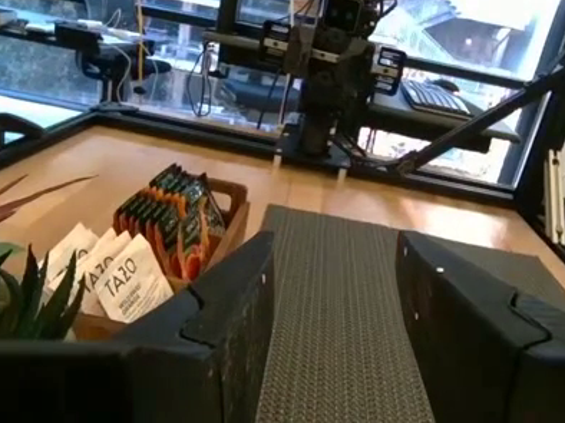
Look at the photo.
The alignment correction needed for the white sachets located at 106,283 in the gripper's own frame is 12cm to the left and 10cm down.
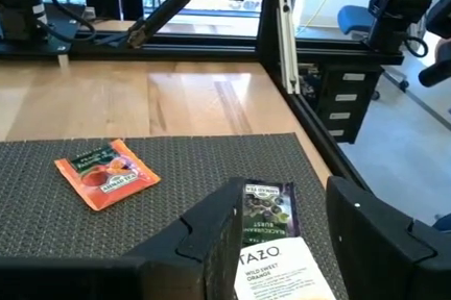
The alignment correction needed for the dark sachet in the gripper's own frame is 0cm to the left and 12cm down.
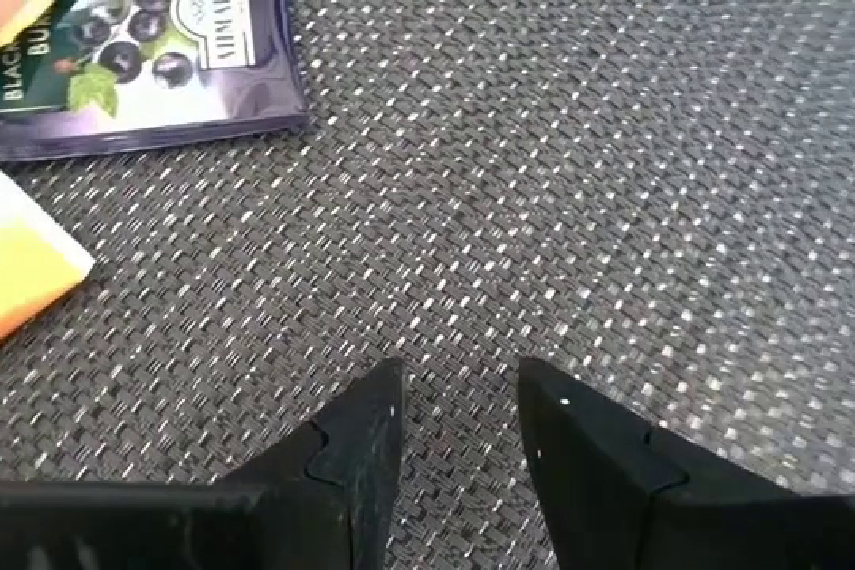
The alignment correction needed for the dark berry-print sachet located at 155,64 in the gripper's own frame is 7cm to the left and 7cm up.
